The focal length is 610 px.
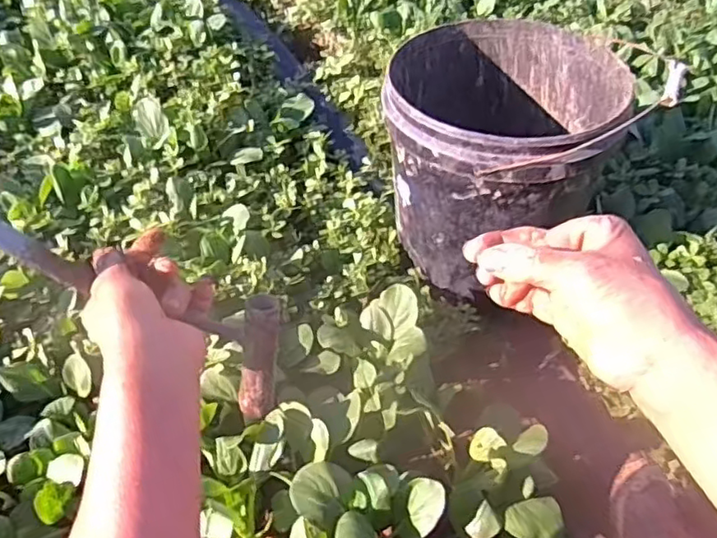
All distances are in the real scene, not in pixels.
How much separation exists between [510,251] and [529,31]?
0.734 m

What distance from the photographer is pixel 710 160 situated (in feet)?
3.731

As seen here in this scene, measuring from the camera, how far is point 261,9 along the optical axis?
5.912ft

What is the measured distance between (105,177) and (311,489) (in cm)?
70.2

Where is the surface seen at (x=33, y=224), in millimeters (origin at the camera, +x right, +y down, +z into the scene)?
(-543, -75, 1017)

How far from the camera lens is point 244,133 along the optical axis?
1206 millimetres

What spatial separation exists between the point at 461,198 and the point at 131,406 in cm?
57.4

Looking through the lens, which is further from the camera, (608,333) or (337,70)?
(337,70)

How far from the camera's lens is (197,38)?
1.446 metres

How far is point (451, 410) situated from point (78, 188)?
74.5cm

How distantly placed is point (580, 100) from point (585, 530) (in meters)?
0.635

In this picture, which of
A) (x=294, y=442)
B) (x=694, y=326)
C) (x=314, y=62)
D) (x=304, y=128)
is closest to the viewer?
(x=694, y=326)

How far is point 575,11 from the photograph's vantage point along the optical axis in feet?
5.318

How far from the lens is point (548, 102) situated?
3.308 ft

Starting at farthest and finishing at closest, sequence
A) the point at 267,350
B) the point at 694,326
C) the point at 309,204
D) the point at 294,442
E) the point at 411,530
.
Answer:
the point at 309,204
the point at 294,442
the point at 411,530
the point at 267,350
the point at 694,326

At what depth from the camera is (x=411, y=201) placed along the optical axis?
0.903 meters

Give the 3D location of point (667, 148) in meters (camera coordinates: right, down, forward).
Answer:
(0.587, -0.229, 1.148)

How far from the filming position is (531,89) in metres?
1.011

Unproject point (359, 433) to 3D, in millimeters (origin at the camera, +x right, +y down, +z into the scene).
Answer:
(2, 214, 790)

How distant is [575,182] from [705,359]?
1.796ft

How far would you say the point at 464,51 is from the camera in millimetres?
970

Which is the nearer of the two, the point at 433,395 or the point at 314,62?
the point at 433,395

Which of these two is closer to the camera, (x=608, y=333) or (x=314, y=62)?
(x=608, y=333)
